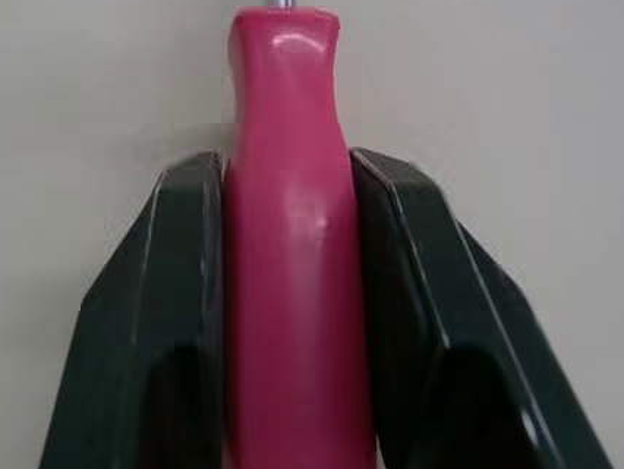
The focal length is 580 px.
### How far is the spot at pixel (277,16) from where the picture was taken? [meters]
The camera is 0.09 meters from the spot at pixel (277,16).

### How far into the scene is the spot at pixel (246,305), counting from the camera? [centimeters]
I'd estimate 7 centimeters.

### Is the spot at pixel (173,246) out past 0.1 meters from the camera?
No

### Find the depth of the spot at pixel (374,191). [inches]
It's about 3 inches away.

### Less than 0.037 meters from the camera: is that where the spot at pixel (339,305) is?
No

